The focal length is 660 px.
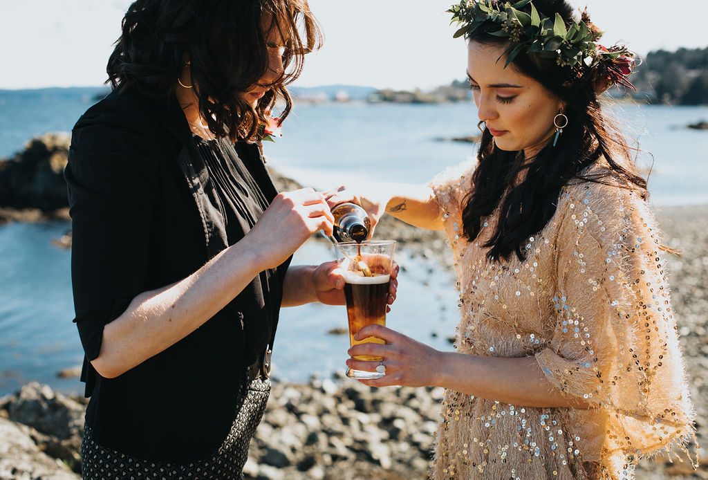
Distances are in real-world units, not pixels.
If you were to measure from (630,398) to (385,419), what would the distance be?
4.46 m

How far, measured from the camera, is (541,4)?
2.66 metres

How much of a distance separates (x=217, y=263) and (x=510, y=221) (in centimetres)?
117

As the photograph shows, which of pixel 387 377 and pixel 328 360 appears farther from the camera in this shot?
pixel 328 360

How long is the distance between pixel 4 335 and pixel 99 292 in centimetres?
812

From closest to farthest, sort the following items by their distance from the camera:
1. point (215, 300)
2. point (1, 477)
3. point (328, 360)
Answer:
1. point (215, 300)
2. point (1, 477)
3. point (328, 360)

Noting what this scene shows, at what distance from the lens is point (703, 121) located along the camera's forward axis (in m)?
41.5

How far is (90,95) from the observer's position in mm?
62656

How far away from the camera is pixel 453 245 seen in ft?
10.4

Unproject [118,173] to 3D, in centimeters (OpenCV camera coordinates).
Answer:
(-75, -21, 212)

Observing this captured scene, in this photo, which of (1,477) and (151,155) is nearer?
(151,155)

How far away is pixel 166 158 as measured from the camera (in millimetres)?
2273

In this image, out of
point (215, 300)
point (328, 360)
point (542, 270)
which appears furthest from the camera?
point (328, 360)

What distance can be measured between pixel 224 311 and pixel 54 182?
57.3 ft

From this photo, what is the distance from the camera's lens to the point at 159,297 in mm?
2084

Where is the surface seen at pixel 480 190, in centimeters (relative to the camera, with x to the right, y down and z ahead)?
(58, -23, 304)

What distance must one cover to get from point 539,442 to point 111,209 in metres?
1.77

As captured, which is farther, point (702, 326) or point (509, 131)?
point (702, 326)

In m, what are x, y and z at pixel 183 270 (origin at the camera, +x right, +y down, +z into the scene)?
(-0.58, 0.10, 2.27)

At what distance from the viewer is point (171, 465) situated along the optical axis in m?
2.35

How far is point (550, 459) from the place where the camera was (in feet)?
8.32

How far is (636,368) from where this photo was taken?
2365 mm

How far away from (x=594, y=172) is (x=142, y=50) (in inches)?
67.8
